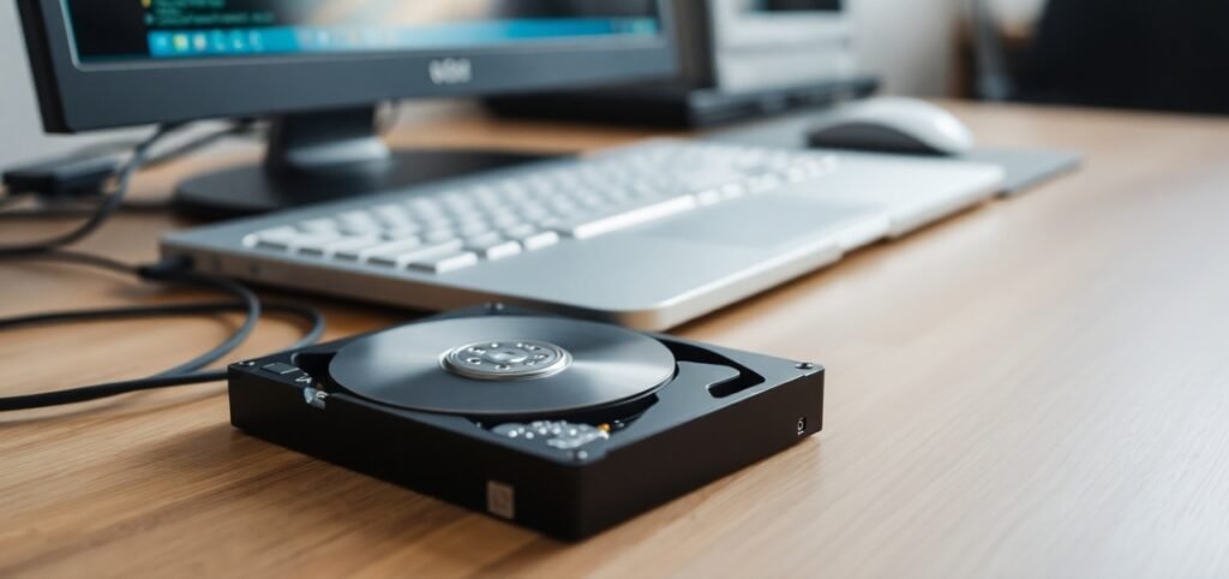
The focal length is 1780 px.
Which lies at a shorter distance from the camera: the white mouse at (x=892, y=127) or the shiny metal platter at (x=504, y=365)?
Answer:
shiny metal platter
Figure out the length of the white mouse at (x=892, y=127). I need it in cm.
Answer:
8.5
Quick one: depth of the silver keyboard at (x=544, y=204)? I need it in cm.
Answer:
73.2
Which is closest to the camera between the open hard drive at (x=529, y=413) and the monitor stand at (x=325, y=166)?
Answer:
open hard drive
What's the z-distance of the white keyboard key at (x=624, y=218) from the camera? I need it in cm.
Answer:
70.9
